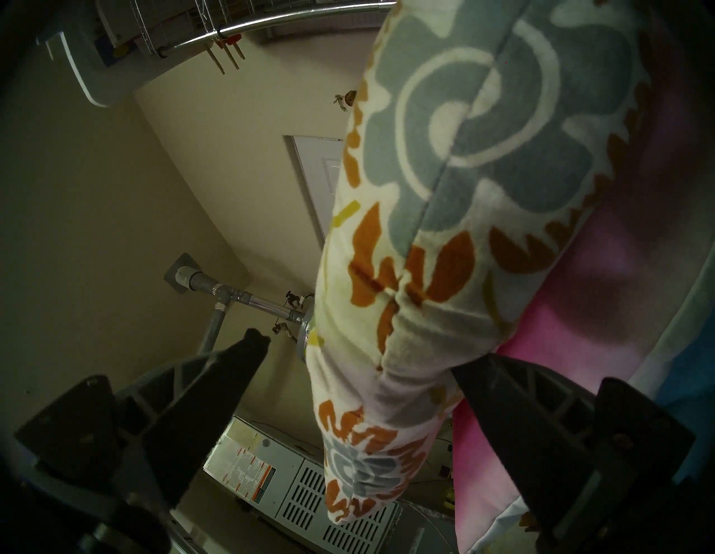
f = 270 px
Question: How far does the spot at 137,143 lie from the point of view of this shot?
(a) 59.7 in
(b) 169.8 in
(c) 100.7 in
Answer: (a) 59.7 in

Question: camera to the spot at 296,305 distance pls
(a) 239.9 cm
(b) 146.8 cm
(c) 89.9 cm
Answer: (a) 239.9 cm

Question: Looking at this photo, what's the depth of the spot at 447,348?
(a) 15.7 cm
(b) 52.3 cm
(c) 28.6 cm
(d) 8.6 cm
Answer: (d) 8.6 cm

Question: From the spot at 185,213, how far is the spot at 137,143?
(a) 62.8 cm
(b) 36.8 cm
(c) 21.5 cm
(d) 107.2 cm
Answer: (a) 62.8 cm

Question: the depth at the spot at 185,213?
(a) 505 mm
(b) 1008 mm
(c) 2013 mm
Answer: (c) 2013 mm

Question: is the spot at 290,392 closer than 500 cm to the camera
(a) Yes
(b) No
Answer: (a) Yes

